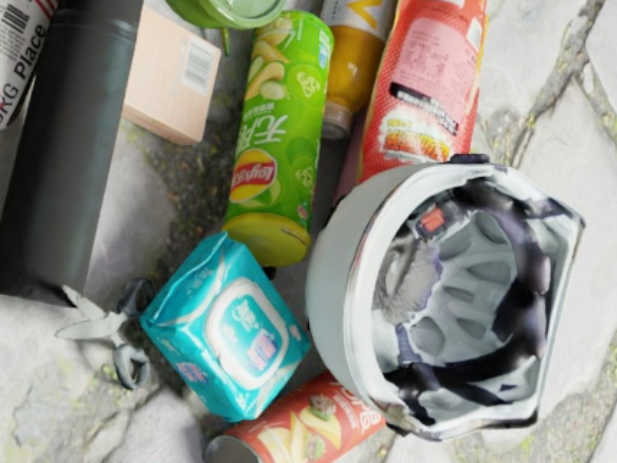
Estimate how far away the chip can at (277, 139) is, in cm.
108.6
